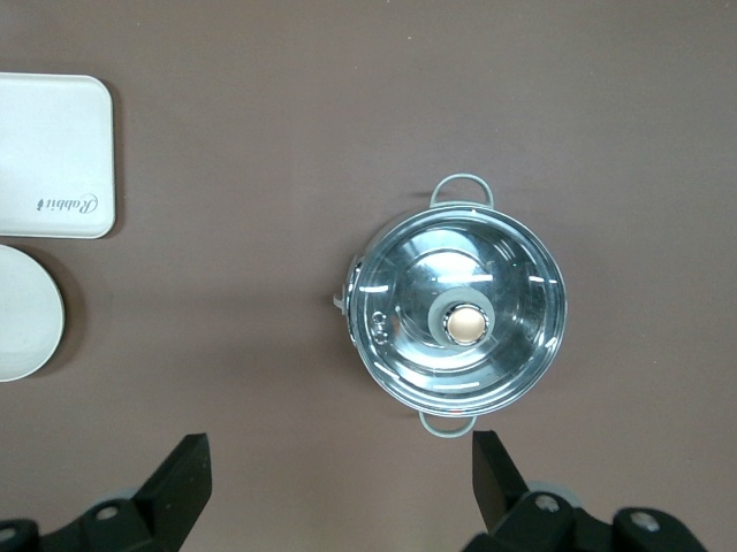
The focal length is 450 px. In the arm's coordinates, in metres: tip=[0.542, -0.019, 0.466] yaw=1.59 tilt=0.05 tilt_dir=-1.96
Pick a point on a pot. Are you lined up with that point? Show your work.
Pot: pixel (457, 324)
Going straight down, the gripper lands at: (372, 299)
Offset right in the image: about 0.088 m
Offset up in the image: about -0.017 m
Image right, in the arm's axes = (cos(yaw), sin(yaw)) = (cos(1.59), sin(1.59)) = (-0.019, 1.000)
Image up, in the arm's axes = (-sin(yaw), cos(yaw)) = (-1.000, -0.019)
Move = offset right * image right + offset up * image up = 0.088 * (-0.019, 1.000) + (-0.017) * (-1.000, -0.019) = (0.015, 0.088) m
New position = tip + move = (0.542, -0.019) + (0.015, 0.088) = (0.557, 0.069) m
Length of the move = sqrt(0.015^2 + 0.088^2) = 0.089 m
Lined up (within 0.02 m)? 0.089 >= 0.02, so no
